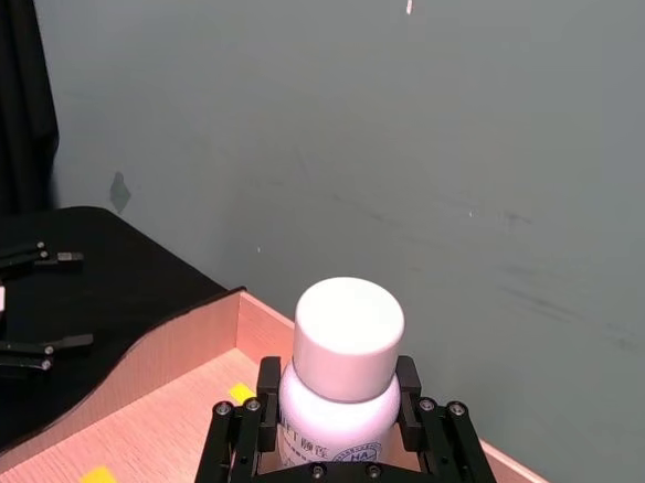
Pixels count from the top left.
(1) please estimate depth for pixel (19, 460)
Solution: 241mm.
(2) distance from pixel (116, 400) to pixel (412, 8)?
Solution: 366mm.
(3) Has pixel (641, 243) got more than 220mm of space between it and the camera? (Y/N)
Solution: Y.
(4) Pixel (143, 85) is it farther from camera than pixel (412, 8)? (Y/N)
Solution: Y.
